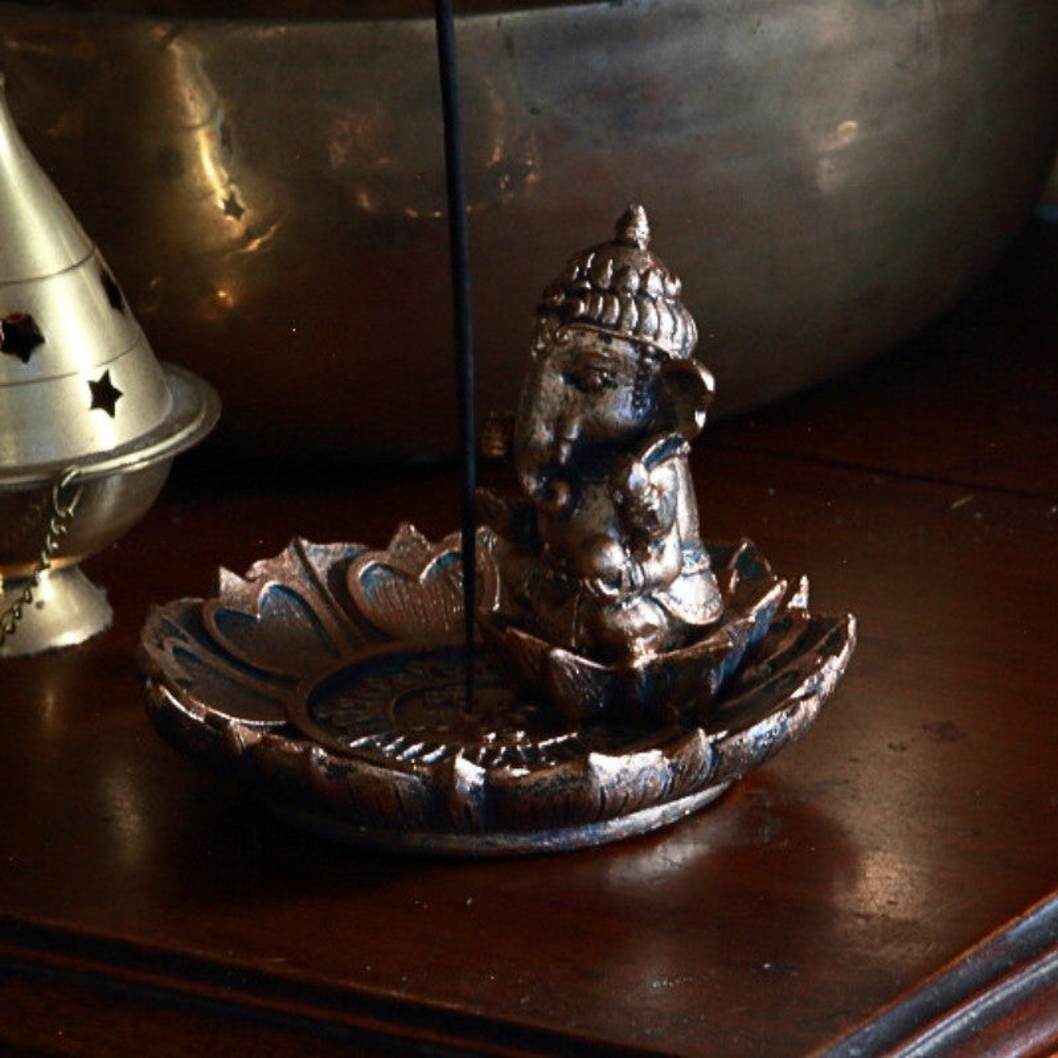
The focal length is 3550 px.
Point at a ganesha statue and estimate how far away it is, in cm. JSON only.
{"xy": [607, 467], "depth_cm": 53.6}
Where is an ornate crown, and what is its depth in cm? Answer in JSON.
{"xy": [623, 291], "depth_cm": 52.7}
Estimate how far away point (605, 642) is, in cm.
53.6
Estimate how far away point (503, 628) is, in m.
0.544
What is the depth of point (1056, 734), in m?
0.563
